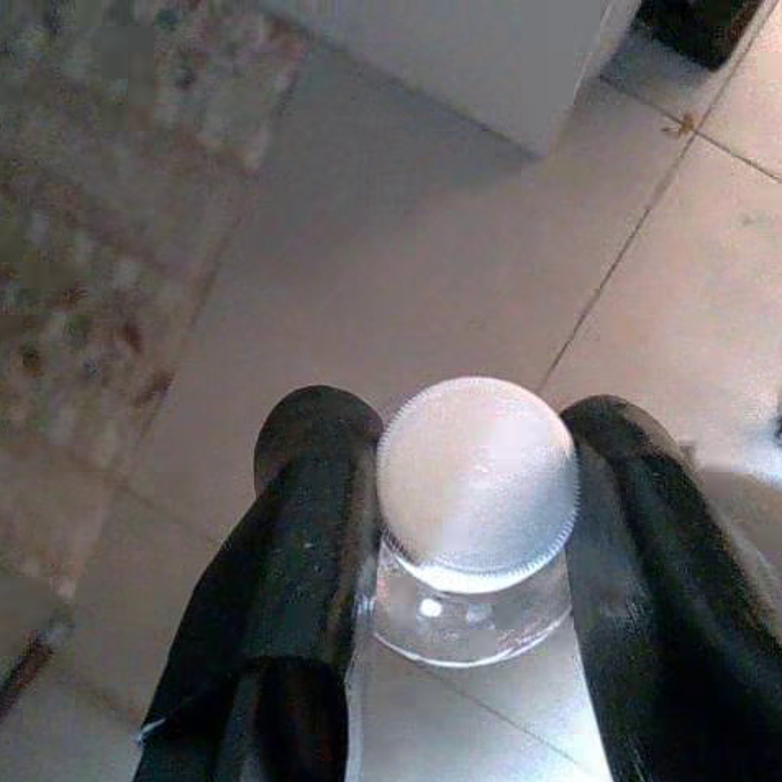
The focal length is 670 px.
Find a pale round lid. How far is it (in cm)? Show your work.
Location: (476, 458)
Endpoints: (477, 377), (477, 592)
Size in the image = 592 − 377 = 215 px
Real size ≈ 2.9 cm
Depth = focal length × real size ÷ size in the image = 670 × 2.9 ÷ 215 = 9.0 cm
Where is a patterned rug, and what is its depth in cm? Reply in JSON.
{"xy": [79, 140], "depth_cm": 69.7}
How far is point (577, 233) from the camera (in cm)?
65.1
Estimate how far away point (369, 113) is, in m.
0.661
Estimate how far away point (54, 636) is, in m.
0.746
